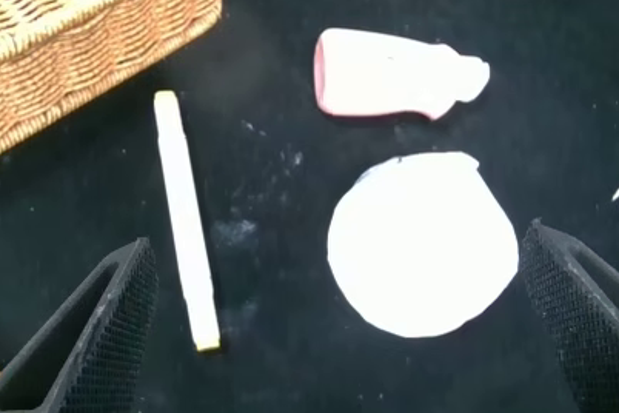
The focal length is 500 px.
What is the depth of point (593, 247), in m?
0.335
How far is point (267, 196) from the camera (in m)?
0.298
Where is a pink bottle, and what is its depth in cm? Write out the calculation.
Location: (385, 74)
Endpoints: (397, 112), (404, 38)
Span in the image = √((404 - 397)² + (112 - 38)²) = 74 px
Real span ≈ 4.9 cm
Distance = focal length × real span / span in the image = 500 × 4.9 / 74 = 33.1 cm
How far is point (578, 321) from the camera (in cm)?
9.9
